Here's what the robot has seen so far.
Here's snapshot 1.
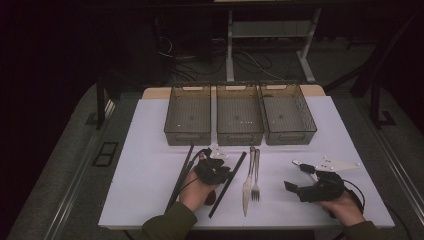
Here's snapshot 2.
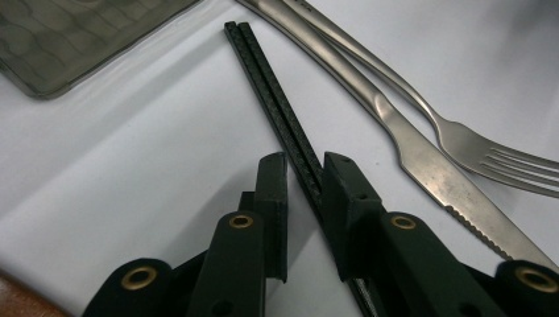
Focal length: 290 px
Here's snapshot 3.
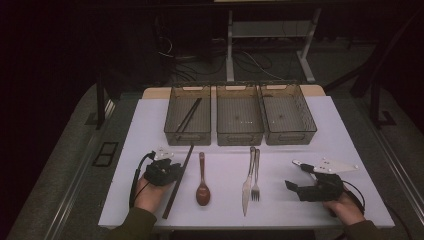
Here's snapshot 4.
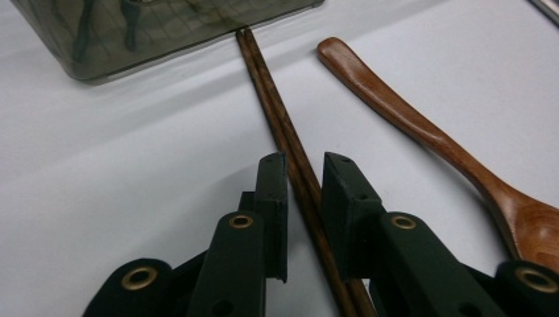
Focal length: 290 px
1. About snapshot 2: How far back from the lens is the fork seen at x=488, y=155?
Approx. 14 cm
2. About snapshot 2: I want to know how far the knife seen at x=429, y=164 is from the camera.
Approx. 13 cm
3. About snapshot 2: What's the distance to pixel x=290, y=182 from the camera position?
Approx. 12 cm
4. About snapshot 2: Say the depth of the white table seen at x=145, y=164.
Approx. 12 cm
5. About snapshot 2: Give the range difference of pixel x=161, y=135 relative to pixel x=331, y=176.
Approx. 4 cm
